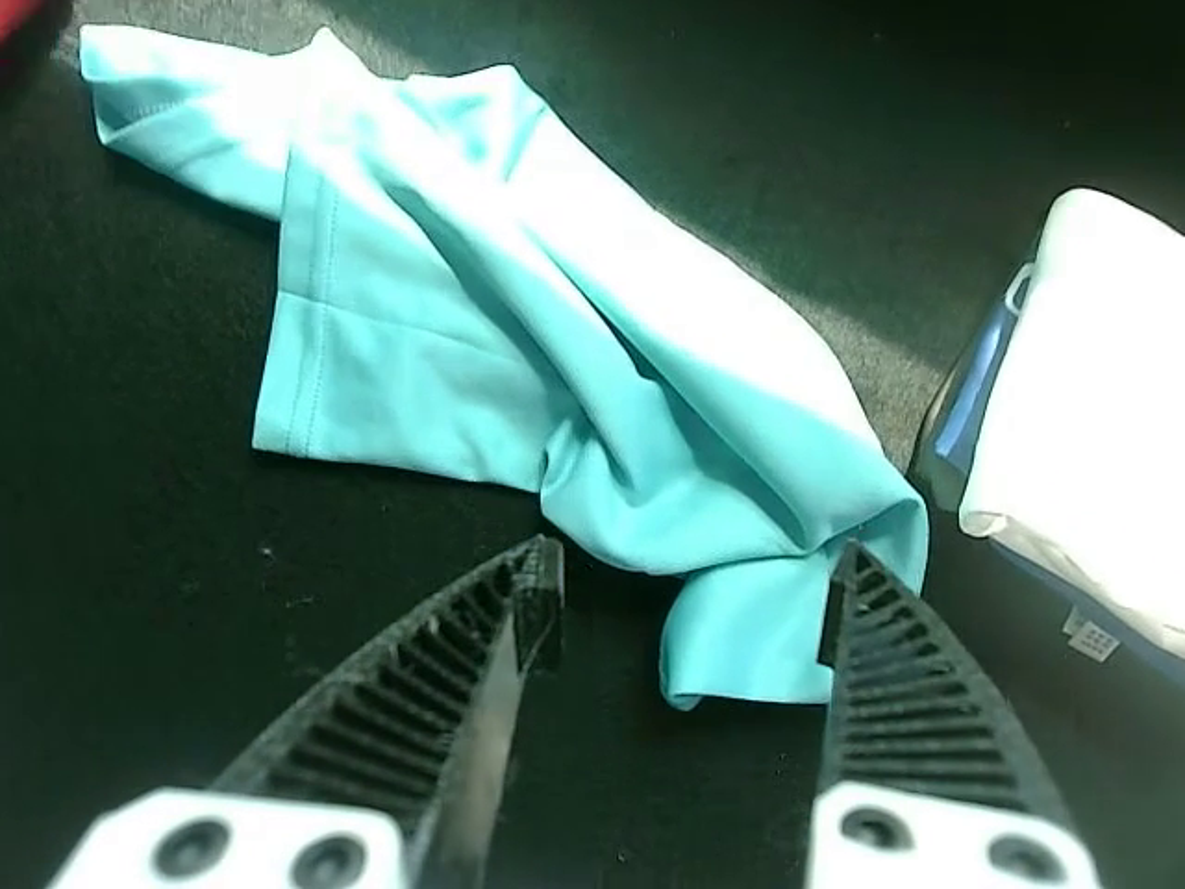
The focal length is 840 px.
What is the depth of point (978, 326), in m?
0.358
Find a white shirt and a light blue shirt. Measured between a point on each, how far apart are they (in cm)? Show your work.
White shirt: pixel (1093, 445), depth ≈ 27.8 cm
Light blue shirt: pixel (537, 352), depth ≈ 30.7 cm
Offset across the image ≈ 18.7 cm
Depth offset = 30.7 - 27.8 = 2.9 cm
Total distance = √(offset across the image² + depth offset²) = √(18.7² + 2.9²) = 18.9 cm
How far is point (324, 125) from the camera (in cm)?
30.6
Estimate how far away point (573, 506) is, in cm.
29.7
